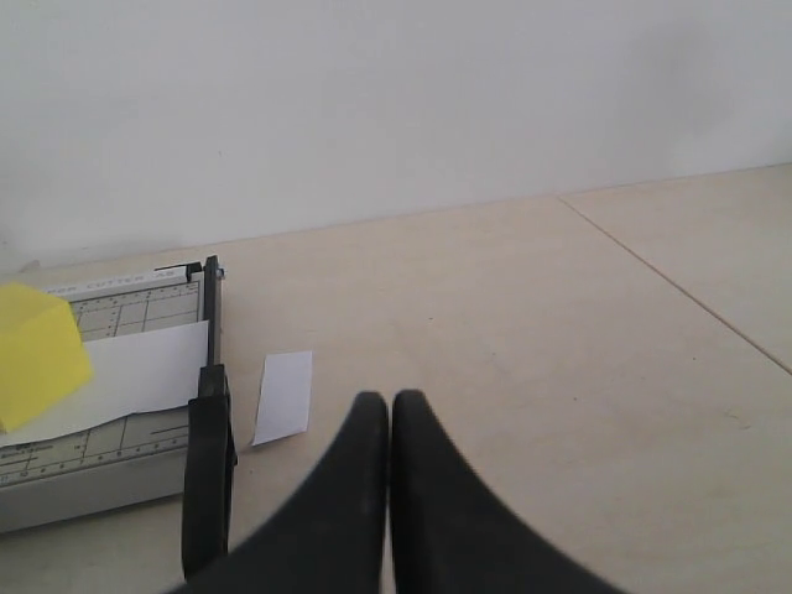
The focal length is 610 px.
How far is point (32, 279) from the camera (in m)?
0.63
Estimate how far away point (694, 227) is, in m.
0.65
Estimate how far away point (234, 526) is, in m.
0.35
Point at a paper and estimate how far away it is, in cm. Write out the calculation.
Location: (285, 402)
Edge pixels: (260, 395), (309, 402)
Apparent size = sqrt((309 - 260)^2 + (402 - 395)^2) = 49 px
Physical size ≈ 3.8 cm
Distance from the camera = focal length * physical size / apparent size = 610 * 3.8 / 49 = 47.3 cm
